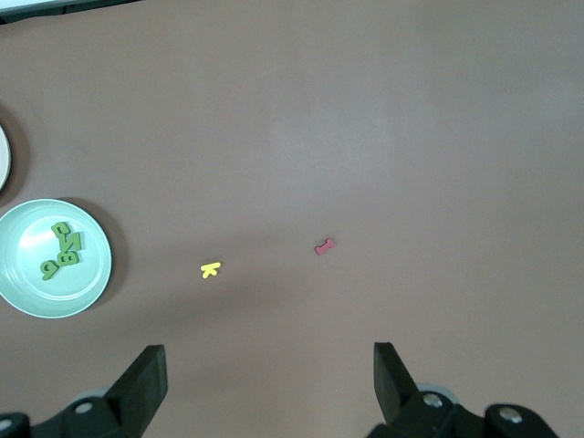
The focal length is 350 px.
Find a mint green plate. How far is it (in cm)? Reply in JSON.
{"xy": [29, 242], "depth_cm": 58.6}
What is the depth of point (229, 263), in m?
0.609
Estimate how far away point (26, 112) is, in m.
0.572
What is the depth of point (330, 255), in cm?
61.5
